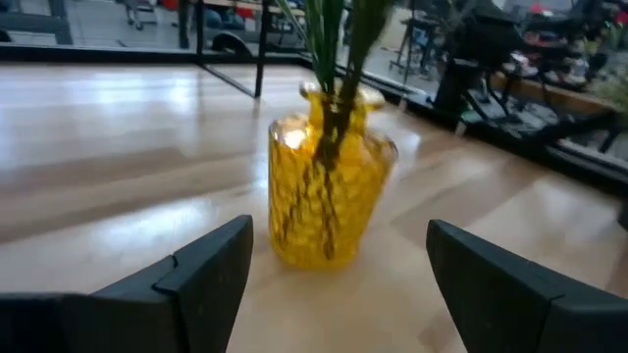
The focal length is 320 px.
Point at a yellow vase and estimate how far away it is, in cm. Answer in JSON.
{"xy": [326, 184], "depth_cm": 16.4}
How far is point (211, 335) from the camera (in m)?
0.076
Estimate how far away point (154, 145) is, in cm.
29.4
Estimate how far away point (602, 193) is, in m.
0.378
